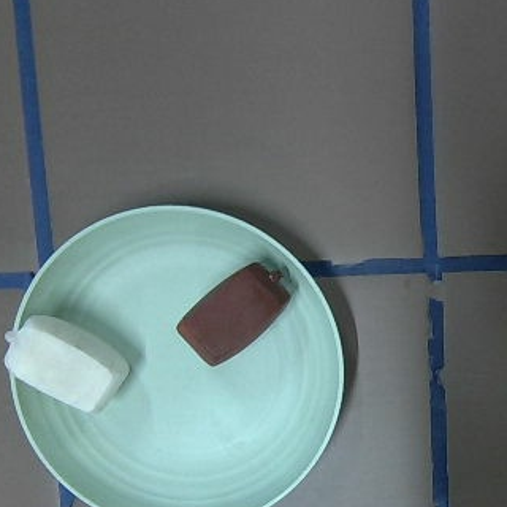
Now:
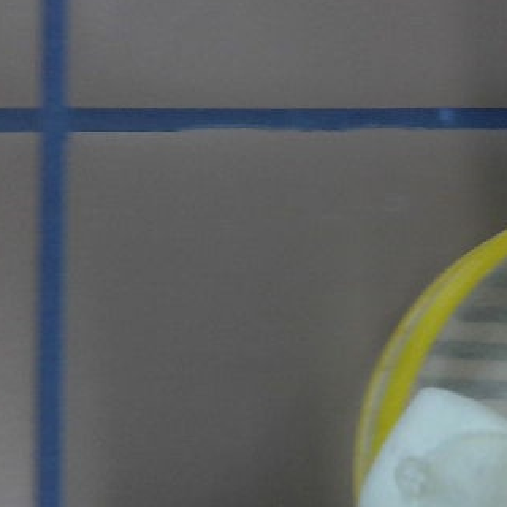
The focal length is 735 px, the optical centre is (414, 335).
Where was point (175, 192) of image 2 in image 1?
out of view
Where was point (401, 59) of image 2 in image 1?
out of view
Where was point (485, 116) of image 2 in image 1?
out of view
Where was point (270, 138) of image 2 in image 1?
out of view
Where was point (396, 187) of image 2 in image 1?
out of view
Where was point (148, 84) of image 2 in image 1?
out of view
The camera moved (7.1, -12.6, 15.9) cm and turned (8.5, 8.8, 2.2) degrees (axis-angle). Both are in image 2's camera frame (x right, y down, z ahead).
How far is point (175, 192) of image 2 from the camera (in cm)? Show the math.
Match in image 1: out of view, so can't triangulate
Depth ≈ 31.6 cm
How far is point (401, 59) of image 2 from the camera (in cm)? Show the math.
Match in image 1: out of view, so can't triangulate
Depth ≈ 33.5 cm
